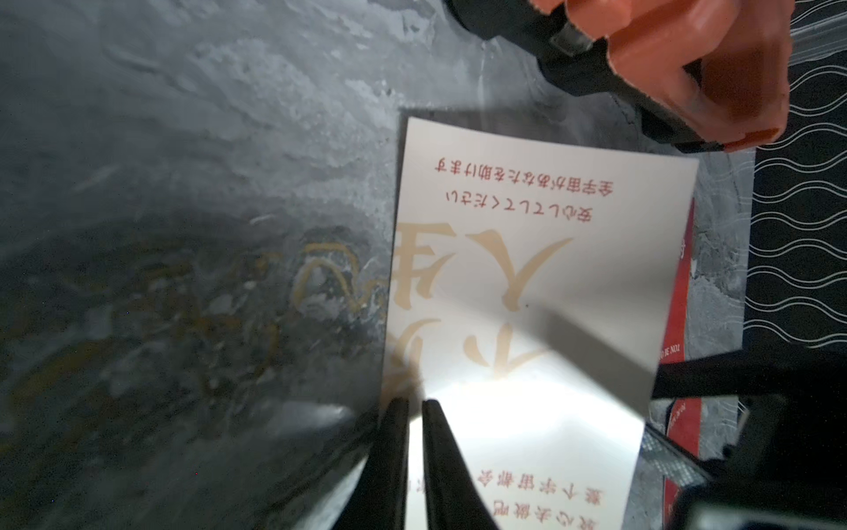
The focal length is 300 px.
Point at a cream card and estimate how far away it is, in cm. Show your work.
Pixel: (536, 229)
Edge pixels: (388, 313), (659, 352)
Size in the image = √((659 - 388)² + (352 - 313)²) = 274 px
True size ≈ 9.0 cm
Depth = focal length · true size / size in the image = 300 · 9.0 / 274 = 9.9 cm
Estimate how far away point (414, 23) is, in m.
0.09
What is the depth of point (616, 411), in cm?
9.9
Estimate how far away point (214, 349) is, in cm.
6.7
